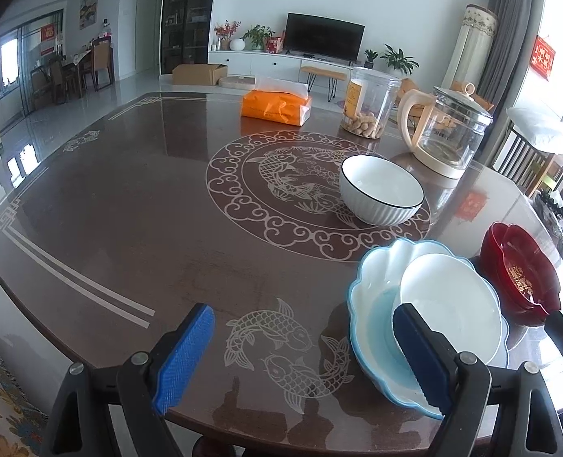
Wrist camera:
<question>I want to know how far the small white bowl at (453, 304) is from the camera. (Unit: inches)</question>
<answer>7.4 in.</answer>
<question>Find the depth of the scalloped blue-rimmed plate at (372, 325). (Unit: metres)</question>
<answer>0.206 m.</answer>
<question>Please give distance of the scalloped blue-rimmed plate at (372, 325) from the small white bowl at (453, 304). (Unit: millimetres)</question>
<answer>83 mm.</answer>
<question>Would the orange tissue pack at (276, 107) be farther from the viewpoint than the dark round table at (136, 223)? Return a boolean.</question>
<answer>True</answer>
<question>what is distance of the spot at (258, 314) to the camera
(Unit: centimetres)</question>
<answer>21.8 cm.</answer>
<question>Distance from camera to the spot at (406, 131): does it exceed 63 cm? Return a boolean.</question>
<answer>False</answer>
